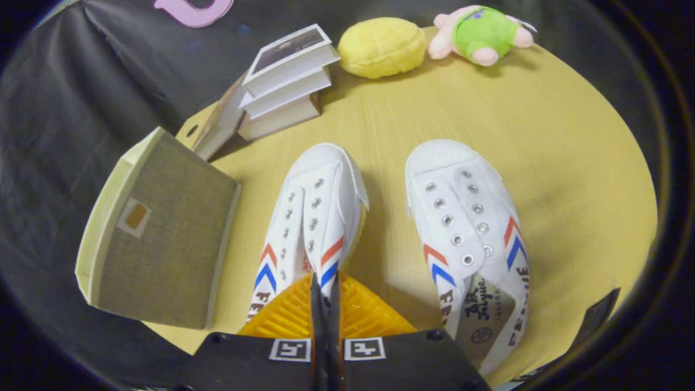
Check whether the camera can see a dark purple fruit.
no

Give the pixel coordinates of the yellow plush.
(381, 47)

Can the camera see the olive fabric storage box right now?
yes

